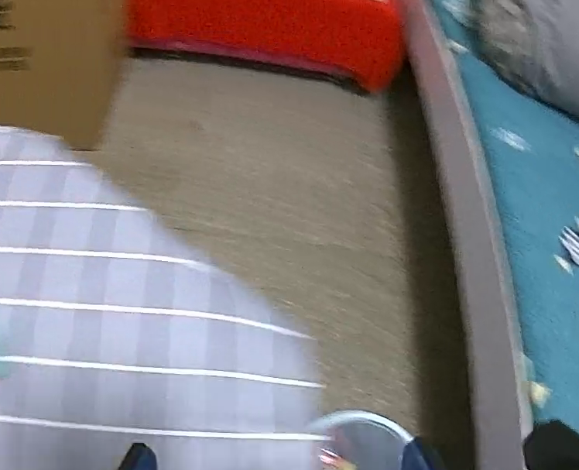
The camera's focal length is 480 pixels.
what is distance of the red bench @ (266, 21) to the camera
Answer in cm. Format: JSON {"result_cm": 124.0}
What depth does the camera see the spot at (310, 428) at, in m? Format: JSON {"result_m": 0.243}
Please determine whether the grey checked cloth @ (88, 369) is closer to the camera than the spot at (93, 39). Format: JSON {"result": true}
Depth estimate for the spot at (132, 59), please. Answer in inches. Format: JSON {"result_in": 53.7}
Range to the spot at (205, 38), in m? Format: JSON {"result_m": 1.284}
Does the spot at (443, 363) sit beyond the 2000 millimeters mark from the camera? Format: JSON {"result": false}
